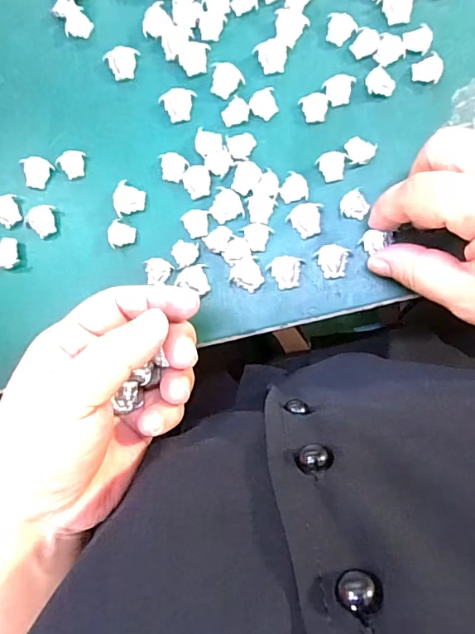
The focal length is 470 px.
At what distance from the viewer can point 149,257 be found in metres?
0.259

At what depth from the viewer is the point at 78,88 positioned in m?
0.275

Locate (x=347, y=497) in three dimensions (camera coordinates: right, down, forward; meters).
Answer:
(0.032, 0.053, 0.139)

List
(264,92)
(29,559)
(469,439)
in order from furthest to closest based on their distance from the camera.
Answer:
(264,92) > (29,559) > (469,439)

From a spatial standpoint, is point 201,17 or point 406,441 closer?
point 406,441

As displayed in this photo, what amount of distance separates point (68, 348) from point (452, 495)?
0.158 metres

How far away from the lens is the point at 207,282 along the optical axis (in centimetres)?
25.6

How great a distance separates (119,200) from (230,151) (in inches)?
2.62

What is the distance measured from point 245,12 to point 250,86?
4.3 cm

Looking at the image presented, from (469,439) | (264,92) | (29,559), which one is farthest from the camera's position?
(264,92)

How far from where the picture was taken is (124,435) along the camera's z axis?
0.749ft

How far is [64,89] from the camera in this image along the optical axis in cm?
27.6

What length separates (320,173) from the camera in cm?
25.0

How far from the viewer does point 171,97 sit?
0.261 meters

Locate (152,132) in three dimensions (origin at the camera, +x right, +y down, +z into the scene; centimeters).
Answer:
(-4.8, -10.3, 26.6)

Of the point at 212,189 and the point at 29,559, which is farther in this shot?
the point at 212,189

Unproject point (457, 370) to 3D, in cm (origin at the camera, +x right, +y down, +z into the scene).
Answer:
(9.8, 2.4, 21.2)

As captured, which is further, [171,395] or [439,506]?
[171,395]

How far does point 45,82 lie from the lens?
278 millimetres

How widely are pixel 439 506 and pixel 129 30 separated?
284mm

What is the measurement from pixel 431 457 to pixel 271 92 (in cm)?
20.3

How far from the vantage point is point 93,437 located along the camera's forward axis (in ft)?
0.612

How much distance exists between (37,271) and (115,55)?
0.130 meters
